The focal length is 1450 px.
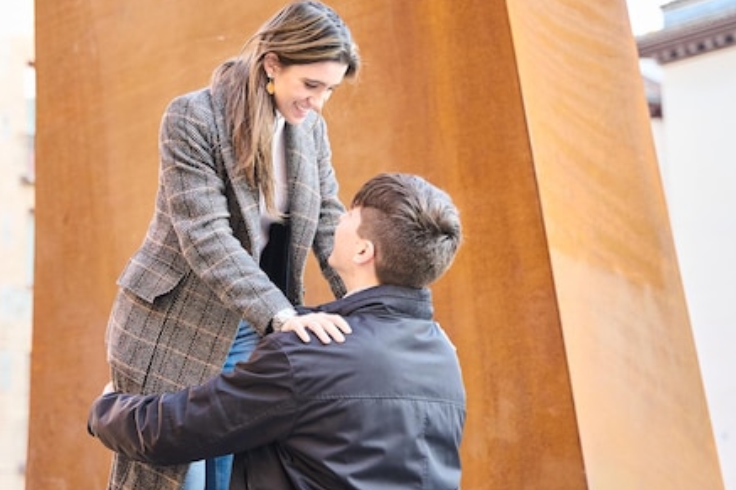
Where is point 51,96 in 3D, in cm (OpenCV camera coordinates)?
(-132, -62, 600)

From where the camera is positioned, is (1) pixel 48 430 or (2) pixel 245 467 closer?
(2) pixel 245 467

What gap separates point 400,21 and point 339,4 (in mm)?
286

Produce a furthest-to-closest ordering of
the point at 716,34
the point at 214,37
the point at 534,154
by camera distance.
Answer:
the point at 716,34 > the point at 214,37 > the point at 534,154

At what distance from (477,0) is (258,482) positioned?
7.85 feet

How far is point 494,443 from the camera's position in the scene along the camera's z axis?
4.48 metres

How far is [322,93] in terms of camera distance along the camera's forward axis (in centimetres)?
309

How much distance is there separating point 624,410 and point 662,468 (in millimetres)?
283

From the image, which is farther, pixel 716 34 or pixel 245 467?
pixel 716 34

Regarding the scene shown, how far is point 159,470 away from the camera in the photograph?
3.02m

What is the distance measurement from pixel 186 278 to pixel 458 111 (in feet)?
5.58

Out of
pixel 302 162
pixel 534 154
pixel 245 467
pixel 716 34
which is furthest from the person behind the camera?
pixel 716 34

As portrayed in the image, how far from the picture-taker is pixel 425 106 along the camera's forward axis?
470 centimetres

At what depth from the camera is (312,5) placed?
10.0 ft

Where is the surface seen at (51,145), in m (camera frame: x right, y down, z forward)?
(-1.32, -0.41, 5.98)

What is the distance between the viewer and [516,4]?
456 centimetres

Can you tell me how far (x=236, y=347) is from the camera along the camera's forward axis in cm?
318

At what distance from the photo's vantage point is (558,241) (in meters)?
4.45

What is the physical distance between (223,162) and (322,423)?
2.72 feet

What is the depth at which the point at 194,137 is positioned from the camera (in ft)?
10.2

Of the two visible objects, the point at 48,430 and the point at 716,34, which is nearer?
the point at 48,430

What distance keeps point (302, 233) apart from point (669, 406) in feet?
6.77

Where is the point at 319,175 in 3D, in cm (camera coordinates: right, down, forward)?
(-11, -16, 338)
